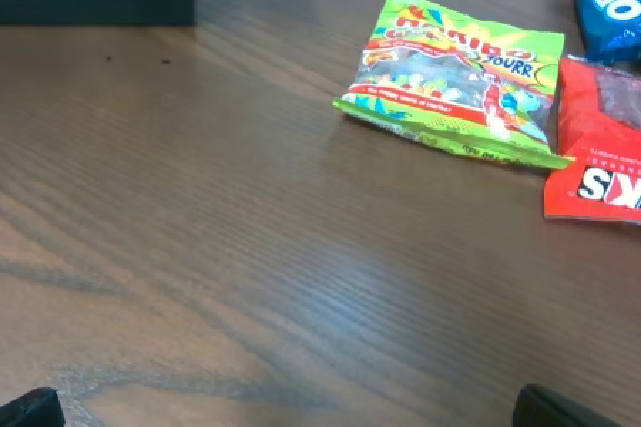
<question>Someone told to hand over the right one of the Oreo packet at pixel 628,34 and the Haribo packet at pixel 453,86, as seen in this photo, gives the Oreo packet at pixel 628,34. Was that wrong?</question>
<answer>no</answer>
<question>If the aim is to nudge the Oreo packet at pixel 628,34 so it ends up nearer the Haribo packet at pixel 453,86, should the gripper contact the Oreo packet at pixel 628,34 on its left or right side from the camera's perspective?</question>
<answer>right</answer>
